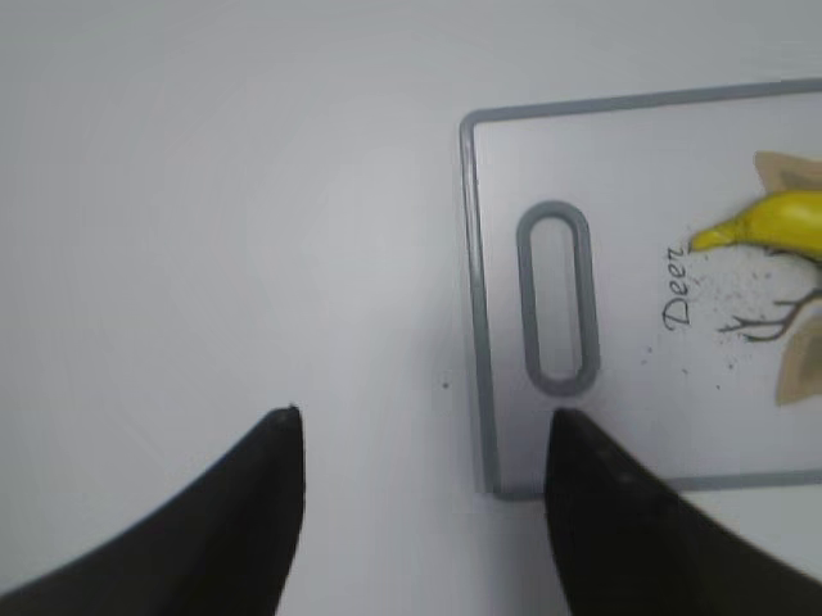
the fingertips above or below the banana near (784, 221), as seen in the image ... below
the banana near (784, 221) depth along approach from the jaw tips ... 21.6 centimetres
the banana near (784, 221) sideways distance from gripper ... 18.5 centimetres right
